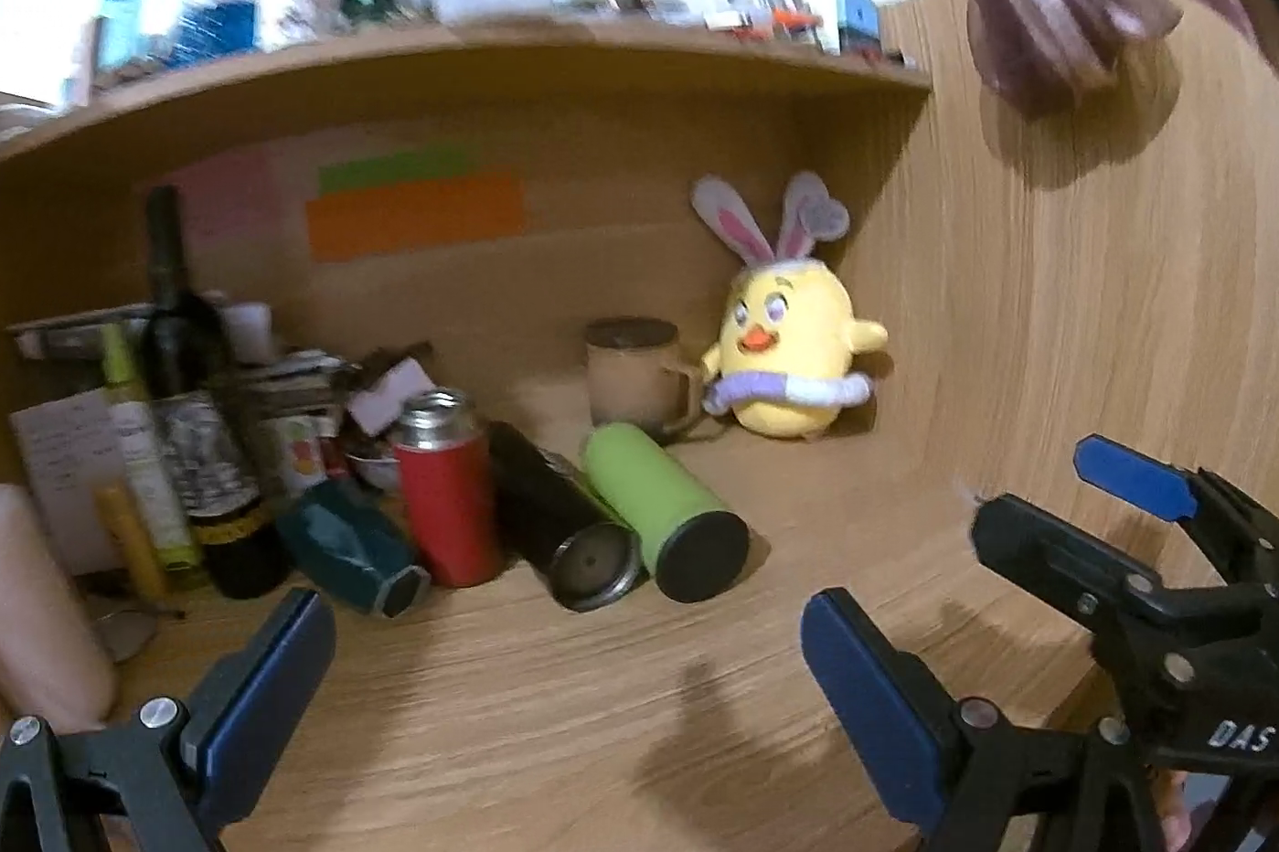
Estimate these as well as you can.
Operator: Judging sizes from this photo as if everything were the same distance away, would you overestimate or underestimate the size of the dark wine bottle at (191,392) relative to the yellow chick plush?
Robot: Overestimate.
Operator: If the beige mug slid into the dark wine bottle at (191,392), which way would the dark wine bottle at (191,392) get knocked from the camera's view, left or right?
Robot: Left.
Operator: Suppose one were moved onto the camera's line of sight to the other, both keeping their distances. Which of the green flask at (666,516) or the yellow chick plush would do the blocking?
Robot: The green flask.
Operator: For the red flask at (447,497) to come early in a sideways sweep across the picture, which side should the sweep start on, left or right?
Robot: Left.
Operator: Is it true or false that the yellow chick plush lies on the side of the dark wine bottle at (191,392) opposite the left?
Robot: True.
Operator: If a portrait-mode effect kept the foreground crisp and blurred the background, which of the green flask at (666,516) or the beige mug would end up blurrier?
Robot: The beige mug.
